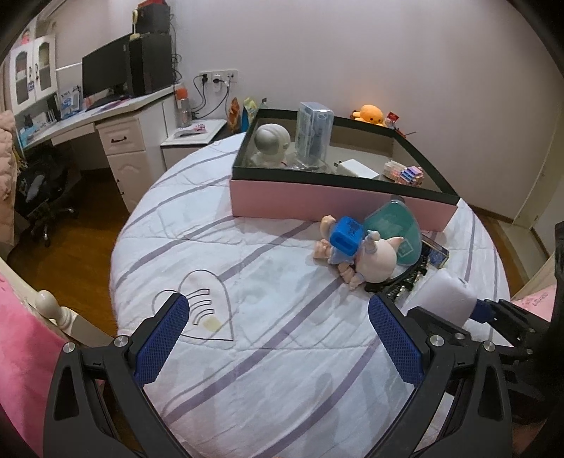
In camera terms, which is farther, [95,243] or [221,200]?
[95,243]

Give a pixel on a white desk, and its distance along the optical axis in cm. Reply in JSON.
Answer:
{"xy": [116, 116], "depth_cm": 72.6}

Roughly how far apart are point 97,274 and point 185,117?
3.523ft

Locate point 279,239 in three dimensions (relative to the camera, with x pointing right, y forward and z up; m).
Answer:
(0.003, 0.206, -0.007)

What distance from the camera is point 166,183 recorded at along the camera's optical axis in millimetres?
262

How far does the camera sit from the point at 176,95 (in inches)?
39.89

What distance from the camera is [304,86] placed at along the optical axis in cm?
108.7

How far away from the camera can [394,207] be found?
0.179 m

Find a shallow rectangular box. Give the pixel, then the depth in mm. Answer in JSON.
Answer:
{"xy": [335, 201], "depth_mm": 212}

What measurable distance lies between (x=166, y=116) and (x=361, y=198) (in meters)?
1.236

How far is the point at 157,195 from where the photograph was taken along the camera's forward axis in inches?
9.61

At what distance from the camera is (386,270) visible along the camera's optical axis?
0.164 meters

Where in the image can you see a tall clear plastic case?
(314,130)

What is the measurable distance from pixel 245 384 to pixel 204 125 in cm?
135.3

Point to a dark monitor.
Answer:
(104, 72)

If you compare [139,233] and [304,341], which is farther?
[139,233]

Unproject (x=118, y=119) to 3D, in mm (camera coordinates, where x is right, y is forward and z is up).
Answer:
(-759, 732, 540)

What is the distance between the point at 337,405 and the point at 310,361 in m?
0.039

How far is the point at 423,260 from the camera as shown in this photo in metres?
0.189

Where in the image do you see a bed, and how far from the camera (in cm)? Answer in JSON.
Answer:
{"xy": [268, 317], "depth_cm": 15.1}

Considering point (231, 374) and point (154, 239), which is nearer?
point (231, 374)

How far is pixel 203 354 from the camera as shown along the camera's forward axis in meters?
0.126
